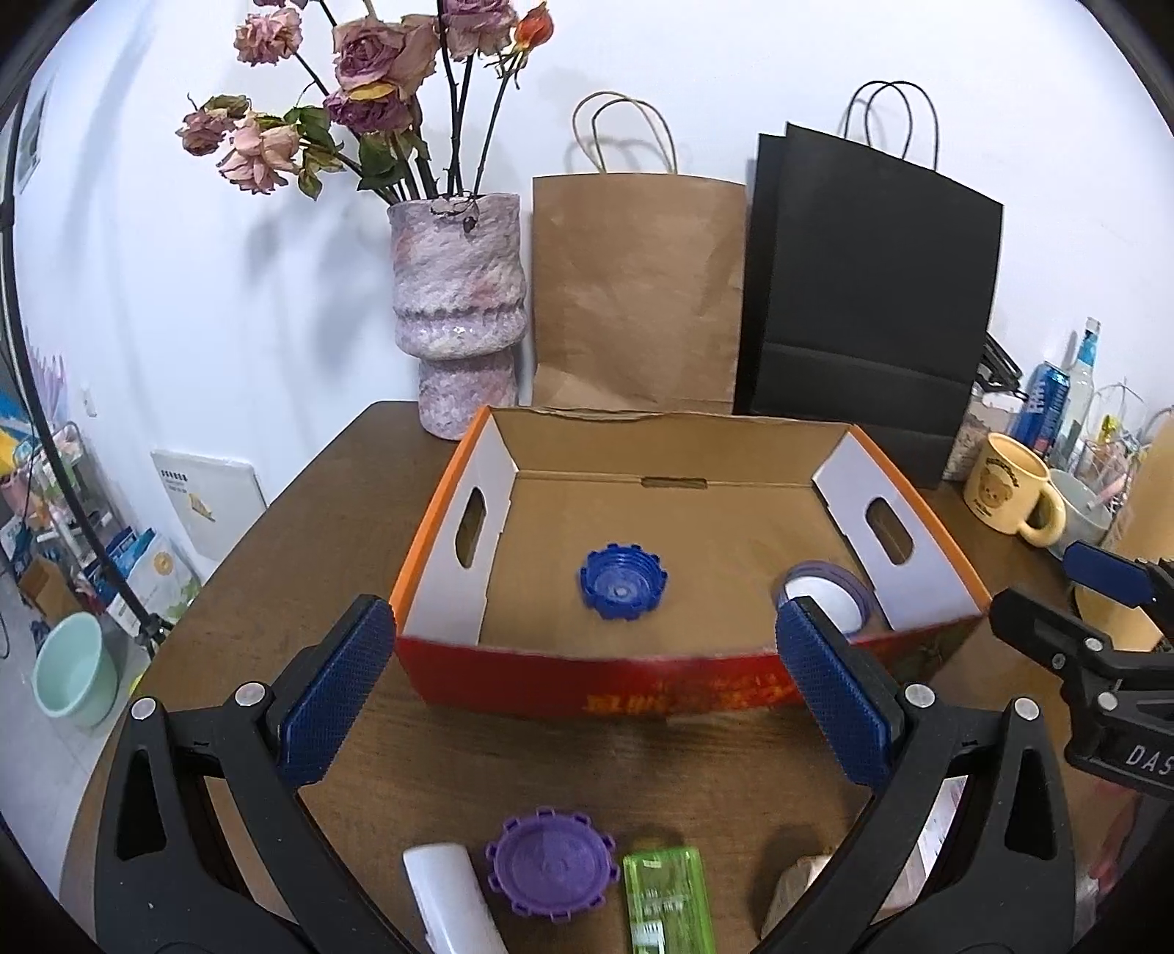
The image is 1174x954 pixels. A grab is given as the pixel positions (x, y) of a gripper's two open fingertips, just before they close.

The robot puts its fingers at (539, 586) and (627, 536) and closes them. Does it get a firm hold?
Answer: No

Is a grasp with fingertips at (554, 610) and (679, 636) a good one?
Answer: No

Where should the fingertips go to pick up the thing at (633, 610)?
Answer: [[566, 581], [679, 594]]

